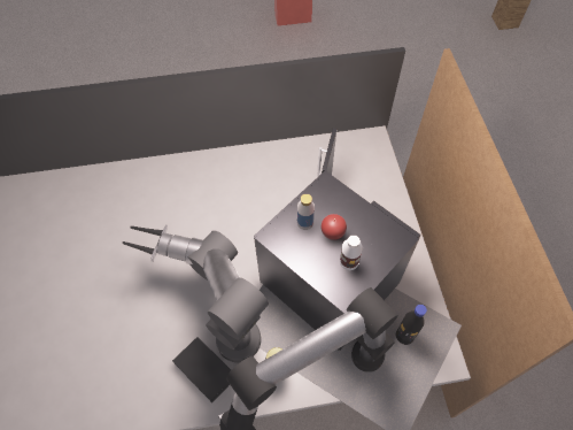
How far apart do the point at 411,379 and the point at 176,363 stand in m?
0.713

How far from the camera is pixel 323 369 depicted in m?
1.547

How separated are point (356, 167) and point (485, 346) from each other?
79.4cm

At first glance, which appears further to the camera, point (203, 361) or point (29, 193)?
point (29, 193)

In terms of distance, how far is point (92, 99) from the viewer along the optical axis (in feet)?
5.536

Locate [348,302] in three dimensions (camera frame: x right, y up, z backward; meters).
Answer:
(0.163, -0.231, -1.330)

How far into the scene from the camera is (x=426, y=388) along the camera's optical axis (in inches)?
59.65

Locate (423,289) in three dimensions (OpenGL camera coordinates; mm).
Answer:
(454, -246, -1682)

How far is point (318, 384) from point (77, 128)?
3.884 ft

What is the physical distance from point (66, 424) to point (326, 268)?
885 mm

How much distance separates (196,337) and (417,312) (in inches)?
26.43

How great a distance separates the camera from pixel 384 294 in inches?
61.90

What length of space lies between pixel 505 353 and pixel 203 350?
0.964 meters

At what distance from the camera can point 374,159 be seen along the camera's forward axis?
1.961 metres

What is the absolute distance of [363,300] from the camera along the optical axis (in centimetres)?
108.7

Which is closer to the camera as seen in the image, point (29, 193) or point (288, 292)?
point (288, 292)

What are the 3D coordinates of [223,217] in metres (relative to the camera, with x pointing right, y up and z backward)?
(-0.226, -0.011, -1.832)

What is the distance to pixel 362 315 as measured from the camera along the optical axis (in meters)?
1.084

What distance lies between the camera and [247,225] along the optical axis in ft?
5.952

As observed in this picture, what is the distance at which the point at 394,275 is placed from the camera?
148.4cm
